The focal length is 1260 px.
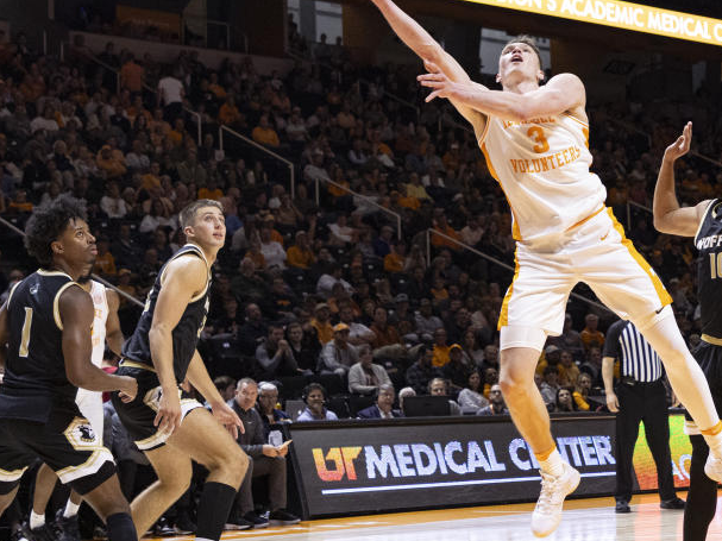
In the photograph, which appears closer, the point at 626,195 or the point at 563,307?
the point at 563,307

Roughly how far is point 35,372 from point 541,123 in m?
2.49

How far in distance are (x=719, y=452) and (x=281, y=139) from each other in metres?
15.5

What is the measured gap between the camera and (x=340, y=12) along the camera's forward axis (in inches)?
1082

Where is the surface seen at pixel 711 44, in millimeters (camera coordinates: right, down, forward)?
(6632, -4275, 23512)

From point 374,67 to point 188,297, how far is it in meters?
18.5

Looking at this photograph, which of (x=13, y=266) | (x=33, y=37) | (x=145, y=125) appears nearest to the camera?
(x=13, y=266)

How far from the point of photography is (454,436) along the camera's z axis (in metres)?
12.4

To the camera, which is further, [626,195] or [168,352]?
[626,195]

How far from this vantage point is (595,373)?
16.8 m

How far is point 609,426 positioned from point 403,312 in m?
3.69

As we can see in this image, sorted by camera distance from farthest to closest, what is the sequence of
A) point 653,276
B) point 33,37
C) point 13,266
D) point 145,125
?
1. point 33,37
2. point 145,125
3. point 13,266
4. point 653,276

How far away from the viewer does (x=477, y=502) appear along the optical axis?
12321mm

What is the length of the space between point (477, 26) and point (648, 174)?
521 centimetres

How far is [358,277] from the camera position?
55.4ft

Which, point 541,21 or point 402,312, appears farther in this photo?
point 541,21

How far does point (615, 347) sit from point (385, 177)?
9.40 meters

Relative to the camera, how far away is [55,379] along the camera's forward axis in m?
5.61

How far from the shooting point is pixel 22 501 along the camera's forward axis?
1020cm

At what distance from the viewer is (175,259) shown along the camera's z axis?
6.08 meters

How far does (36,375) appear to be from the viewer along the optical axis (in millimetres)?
5583

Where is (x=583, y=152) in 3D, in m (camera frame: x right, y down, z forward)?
(1.02, -0.54, 5.74)

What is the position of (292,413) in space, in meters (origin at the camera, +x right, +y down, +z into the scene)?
(-0.67, 1.39, 12.36)
